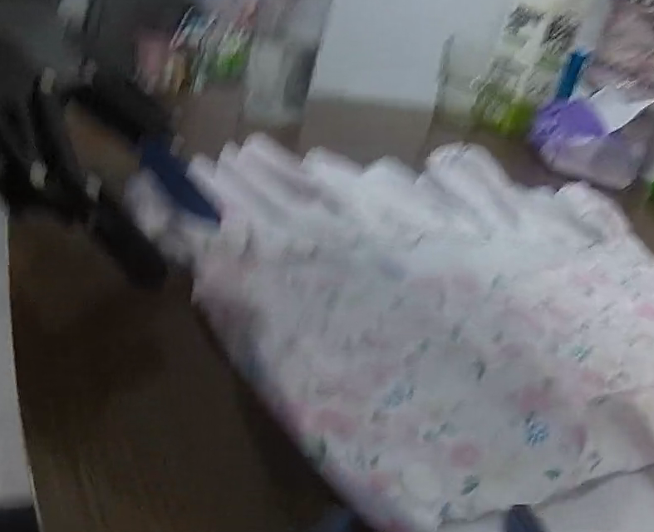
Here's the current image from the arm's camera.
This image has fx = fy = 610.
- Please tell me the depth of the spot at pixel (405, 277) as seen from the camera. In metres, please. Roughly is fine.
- 0.32 m
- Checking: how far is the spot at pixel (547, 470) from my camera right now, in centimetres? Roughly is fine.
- 20 cm
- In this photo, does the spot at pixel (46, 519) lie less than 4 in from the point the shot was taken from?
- no
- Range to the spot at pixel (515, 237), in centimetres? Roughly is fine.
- 41 cm
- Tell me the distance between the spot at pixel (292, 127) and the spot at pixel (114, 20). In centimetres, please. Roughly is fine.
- 251 cm
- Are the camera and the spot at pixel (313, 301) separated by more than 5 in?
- yes
